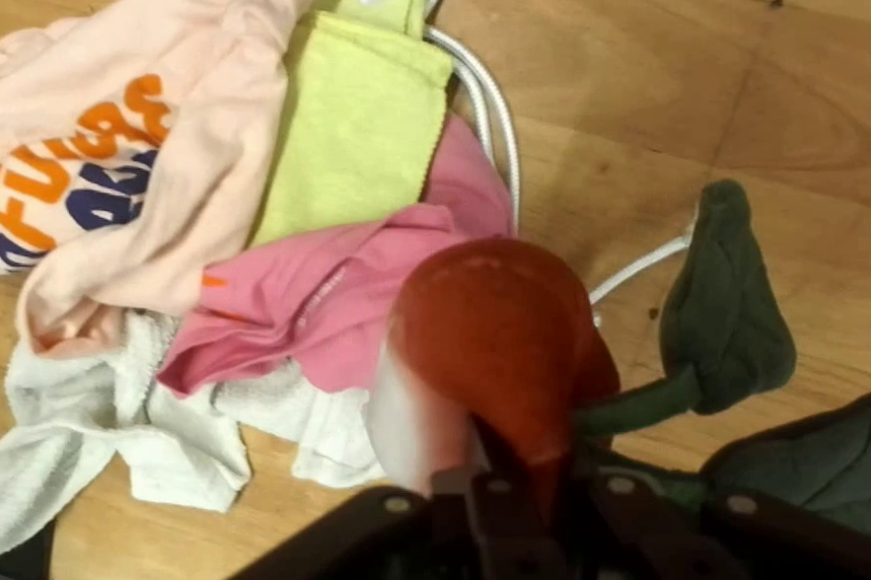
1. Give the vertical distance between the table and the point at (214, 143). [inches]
3.2
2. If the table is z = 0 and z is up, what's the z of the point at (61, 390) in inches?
1.1
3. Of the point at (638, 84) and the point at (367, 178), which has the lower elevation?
point at (638, 84)
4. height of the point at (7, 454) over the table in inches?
1.1
